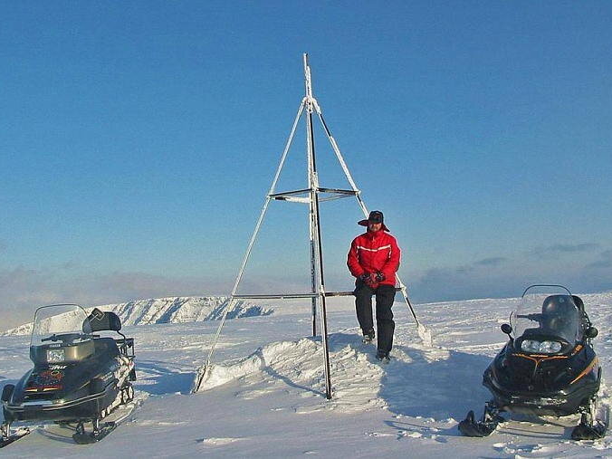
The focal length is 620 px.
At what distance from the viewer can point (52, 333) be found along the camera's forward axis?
7.75 m

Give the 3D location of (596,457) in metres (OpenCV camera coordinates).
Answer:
(2.19, 1.72, 4.79)

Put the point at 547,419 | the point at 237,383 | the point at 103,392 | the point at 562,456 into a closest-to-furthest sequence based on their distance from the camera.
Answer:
the point at 562,456, the point at 547,419, the point at 103,392, the point at 237,383

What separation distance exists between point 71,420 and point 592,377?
5389 mm

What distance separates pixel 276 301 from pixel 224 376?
32.9 meters

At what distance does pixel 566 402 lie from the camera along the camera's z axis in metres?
5.55

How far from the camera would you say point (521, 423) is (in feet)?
19.7

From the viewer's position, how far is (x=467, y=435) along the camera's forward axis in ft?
18.5

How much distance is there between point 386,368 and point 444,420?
1.84 metres

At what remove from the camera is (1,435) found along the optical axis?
22.8 ft

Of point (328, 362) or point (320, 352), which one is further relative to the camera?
point (320, 352)

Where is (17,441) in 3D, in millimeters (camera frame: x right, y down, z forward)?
(-3302, 2427, 7052)

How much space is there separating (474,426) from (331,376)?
275 centimetres

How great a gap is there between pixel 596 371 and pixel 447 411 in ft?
5.02

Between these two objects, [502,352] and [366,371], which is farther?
[366,371]

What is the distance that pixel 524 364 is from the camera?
5878mm

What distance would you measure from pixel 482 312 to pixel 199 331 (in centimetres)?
868

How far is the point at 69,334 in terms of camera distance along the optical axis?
7.62 meters

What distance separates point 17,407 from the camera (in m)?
6.75

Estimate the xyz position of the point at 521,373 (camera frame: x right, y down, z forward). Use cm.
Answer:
(198, 133, 583)

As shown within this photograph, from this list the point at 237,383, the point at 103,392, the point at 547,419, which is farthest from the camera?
the point at 237,383

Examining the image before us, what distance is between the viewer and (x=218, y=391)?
28.0 ft
